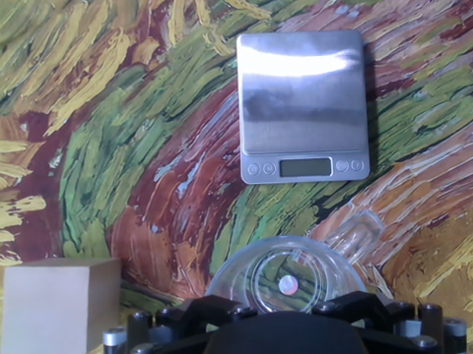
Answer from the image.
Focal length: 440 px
(1) Does the flat grey scale stretch wider than 0.06 m? Reply YES or NO.
Solution: YES.
(2) Any idea how far the cup at [288, 279] is from the flat grey scale at [303, 104] (metres)?
Solution: 0.143 m.
(3) Distance of the cup from the lens (metres)?
Solution: 0.358 m.
